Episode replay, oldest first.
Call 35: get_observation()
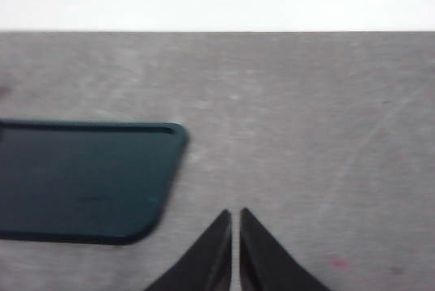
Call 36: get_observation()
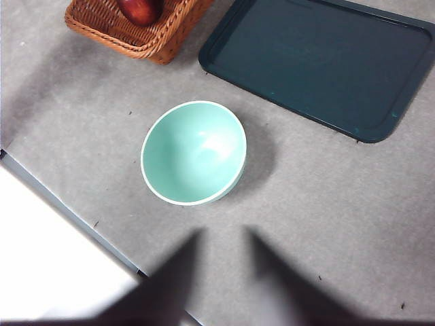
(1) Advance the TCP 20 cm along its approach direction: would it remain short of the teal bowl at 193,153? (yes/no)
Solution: Yes
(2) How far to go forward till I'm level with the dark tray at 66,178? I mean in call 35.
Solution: 19.4 cm
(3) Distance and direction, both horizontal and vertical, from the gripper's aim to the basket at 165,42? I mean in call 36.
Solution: 7.2 cm to the left / 7.3 cm up
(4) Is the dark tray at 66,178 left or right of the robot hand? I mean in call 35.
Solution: Left
